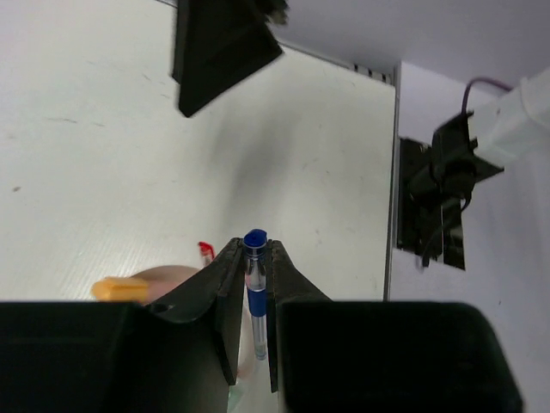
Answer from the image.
Query: How far into the scene is point (369, 183), counting from the camera (millimeters)? Just the number.
Result: 525
Query: From the camera, how far is point (510, 150) (millimeters)? Just the number.
Result: 375
Query: Quick one: depth of point (531, 327) (millimeters)? Just the number.
Result: 493
Query: Along the viewing direction, how far away is point (488, 317) (millimeters)? Just the number.
Result: 482
Query: Who's farther from the camera here, point (235, 46) or point (240, 221)?
Result: point (240, 221)
Query: Distance of point (510, 150) relative to point (240, 221) (millimeters)? Just the number.
Result: 328
